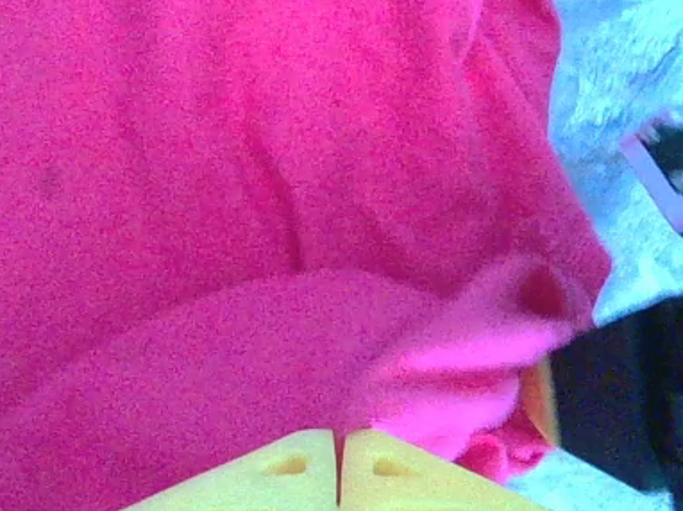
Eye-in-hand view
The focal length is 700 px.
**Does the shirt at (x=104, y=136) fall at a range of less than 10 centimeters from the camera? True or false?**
false

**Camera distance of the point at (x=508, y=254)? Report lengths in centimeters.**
I'd say 30.7 centimeters.

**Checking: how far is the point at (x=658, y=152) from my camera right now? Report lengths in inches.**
It's 8.9 inches away.

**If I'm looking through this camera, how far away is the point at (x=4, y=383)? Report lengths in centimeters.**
Roughly 24.3 centimeters.

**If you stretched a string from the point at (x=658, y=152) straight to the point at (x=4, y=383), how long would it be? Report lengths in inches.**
About 9.2 inches, straight-line.

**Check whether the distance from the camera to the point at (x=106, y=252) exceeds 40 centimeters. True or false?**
false

